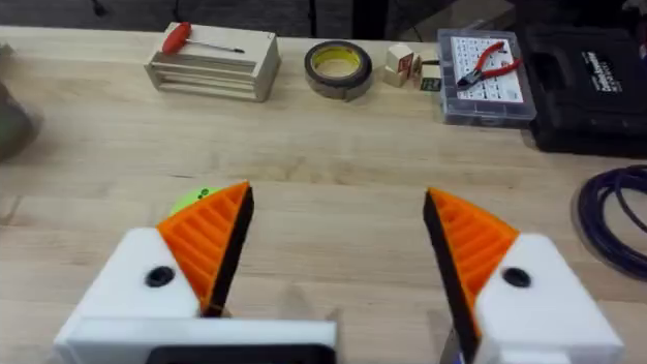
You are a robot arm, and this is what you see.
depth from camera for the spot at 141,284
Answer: 118 mm
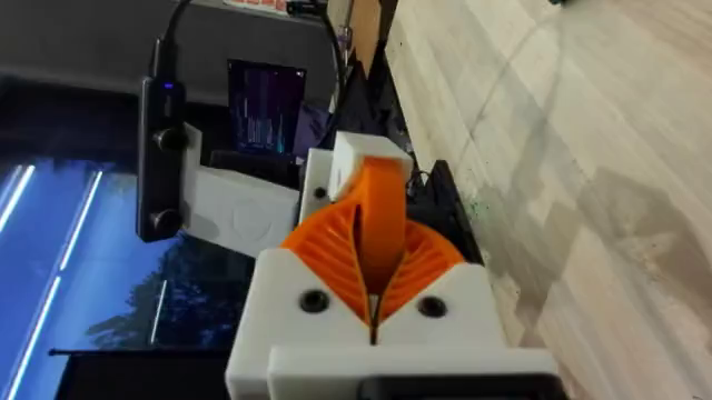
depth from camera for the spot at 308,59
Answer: 3325 mm
